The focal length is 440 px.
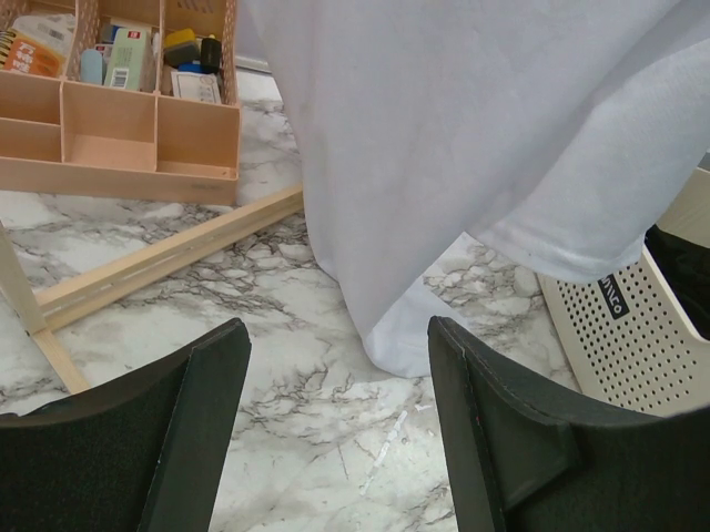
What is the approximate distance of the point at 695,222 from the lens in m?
0.64

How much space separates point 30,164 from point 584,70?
45.7 cm

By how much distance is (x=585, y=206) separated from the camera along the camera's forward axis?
0.733 ft

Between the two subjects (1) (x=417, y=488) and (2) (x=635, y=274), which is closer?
(1) (x=417, y=488)

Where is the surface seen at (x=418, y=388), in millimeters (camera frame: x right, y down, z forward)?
(61, 120, 448)

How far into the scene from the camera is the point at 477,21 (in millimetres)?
219

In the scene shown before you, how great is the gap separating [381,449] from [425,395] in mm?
77

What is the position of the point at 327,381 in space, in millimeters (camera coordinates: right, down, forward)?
(-30, 106, 418)

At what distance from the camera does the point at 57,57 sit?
49.4 cm

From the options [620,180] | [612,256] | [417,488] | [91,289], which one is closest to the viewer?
[620,180]

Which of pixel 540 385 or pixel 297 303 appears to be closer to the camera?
pixel 540 385

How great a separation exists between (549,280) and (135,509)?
0.58 m

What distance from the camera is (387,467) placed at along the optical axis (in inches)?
15.40

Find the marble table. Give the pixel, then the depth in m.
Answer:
(279, 334), 0.429 m

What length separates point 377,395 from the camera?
428 millimetres

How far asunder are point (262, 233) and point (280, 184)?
0.09 m

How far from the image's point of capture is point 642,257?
0.44m

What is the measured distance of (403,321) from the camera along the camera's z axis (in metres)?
0.48
